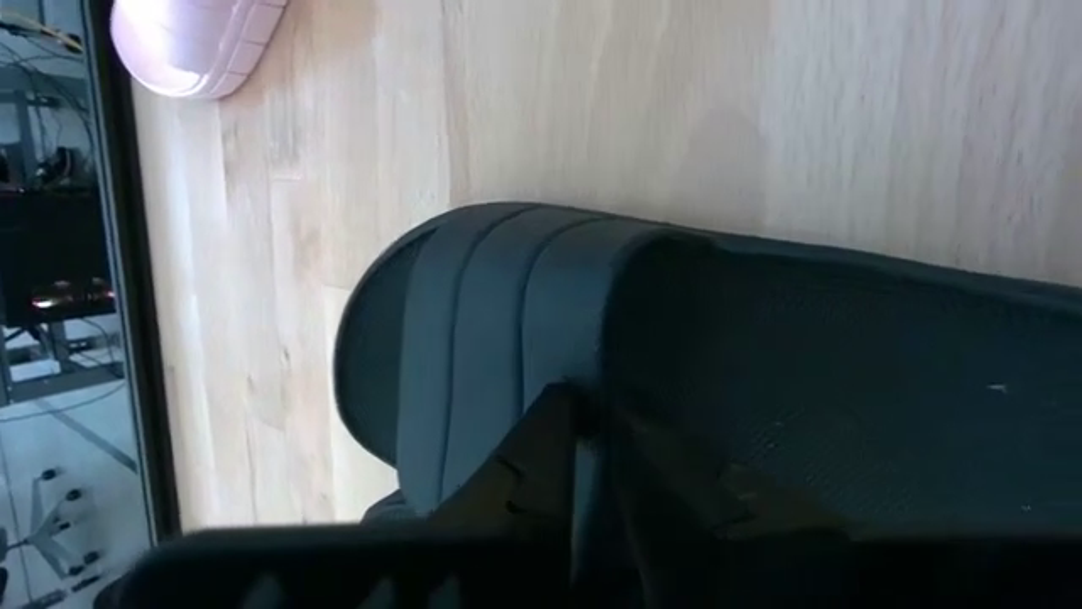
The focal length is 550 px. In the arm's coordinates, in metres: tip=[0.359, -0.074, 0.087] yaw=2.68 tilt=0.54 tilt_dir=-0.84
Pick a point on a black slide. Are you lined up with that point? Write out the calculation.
Black slide: at (771, 371)
Where the gripper would land: (675, 348)
Gap right in the image: about 0.024 m
Gap up in the image: about -0.006 m
Image right, in the arm's axes = (cos(yaw), sin(yaw)) = (cos(2.68), sin(2.68)) = (-0.895, 0.445)
Image up, in the arm's axes = (-sin(yaw), cos(yaw)) = (-0.445, -0.895)
Move = gap right * image right + gap up * image up = 0.024 * (-0.895, 0.445) + (-0.006) * (-0.445, -0.895) = (-0.019, 0.016) m
New position = tip + move = (0.359, -0.074) + (-0.019, 0.016) = (0.340, -0.058) m
Length of the move = sqrt((-0.019)^2 + 0.016^2) = 0.025 m
Lined up (within 0.02 m)? 0.025 >= 0.02, so no
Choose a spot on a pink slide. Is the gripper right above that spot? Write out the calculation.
Pink slide: at (190, 43)
Where the gripper would land: (675, 348)
Gap right in the image: about -0.262 m
Gap up in the image: about 0.129 m
Image right, in the arm's axes = (cos(yaw), sin(yaw)) = (cos(2.68), sin(2.68)) = (-0.895, 0.445)
Image up, in the arm's axes = (-sin(yaw), cos(yaw)) = (-0.445, -0.895)
Move = gap right * image right + gap up * image up = -0.262 * (-0.895, 0.445) + 0.129 * (-0.445, -0.895) = (0.177, -0.232) m
New position = tip + move = (0.359, -0.074) + (0.177, -0.232) = (0.536, -0.306) m
Length of the move = sqrt(0.177^2 + (-0.232)^2) = 0.292 m
Lined up (within 0.02 m)? 0.292 >= 0.02, so no
